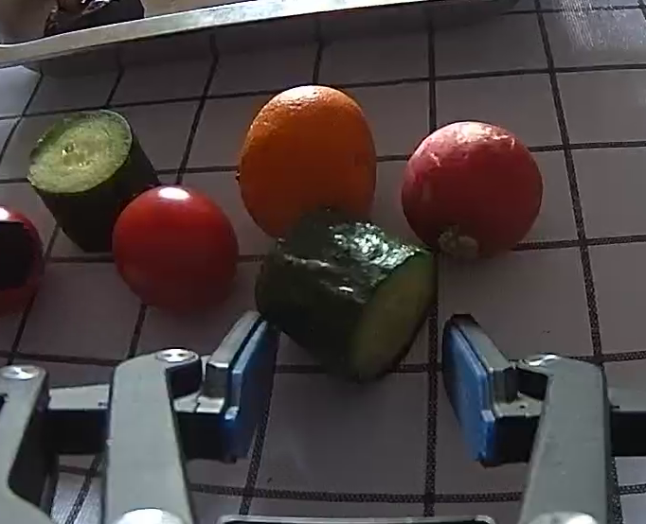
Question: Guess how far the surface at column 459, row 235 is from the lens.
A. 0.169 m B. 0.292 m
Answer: A

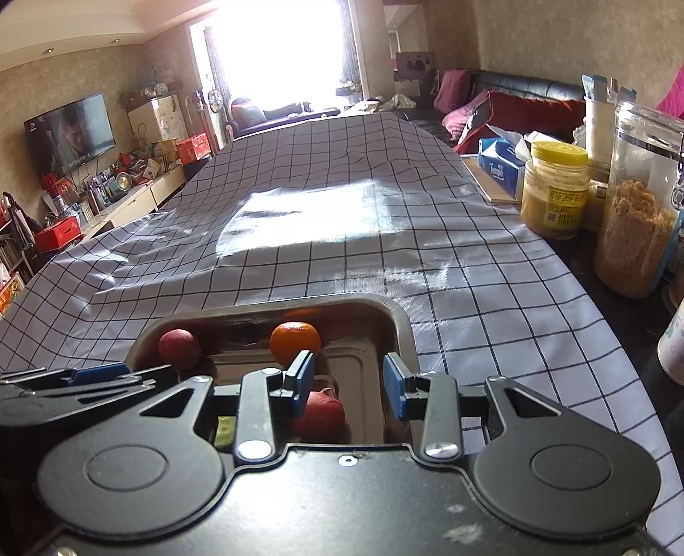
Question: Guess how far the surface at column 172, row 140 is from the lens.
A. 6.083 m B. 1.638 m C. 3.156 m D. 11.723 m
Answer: C

